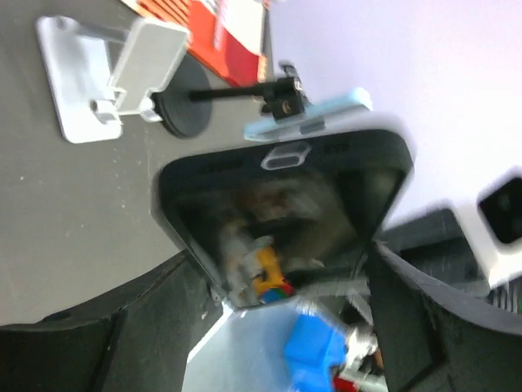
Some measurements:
The lateral offset of the phone stand @ (x=78, y=95) from the gripper fingertips is eight inches to the left.
Depth-wise, along the approach, the phone stand @ (x=78, y=95) lies in front of the fingers by eight inches.
